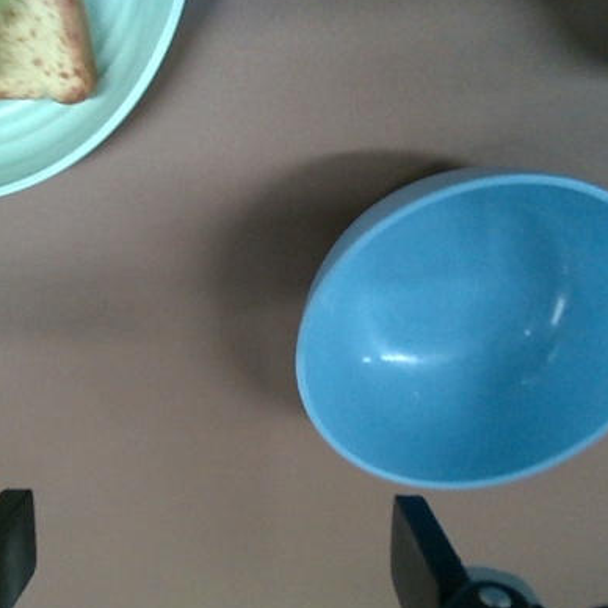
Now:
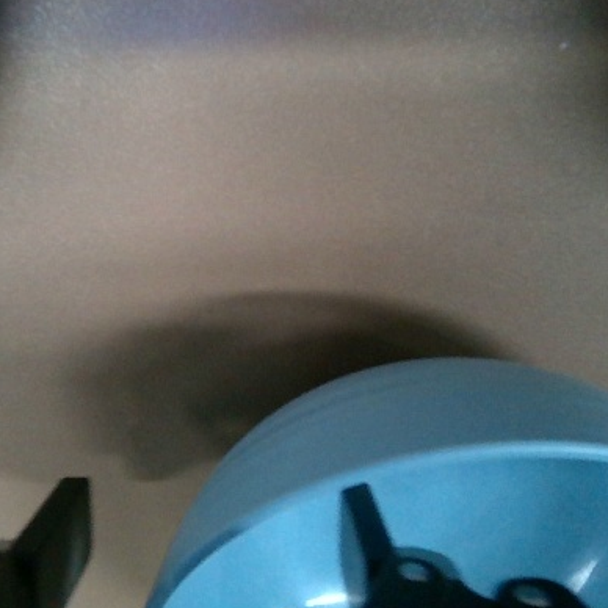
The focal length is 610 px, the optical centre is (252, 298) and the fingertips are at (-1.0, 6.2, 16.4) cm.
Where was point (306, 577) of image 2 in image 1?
[375, 332]
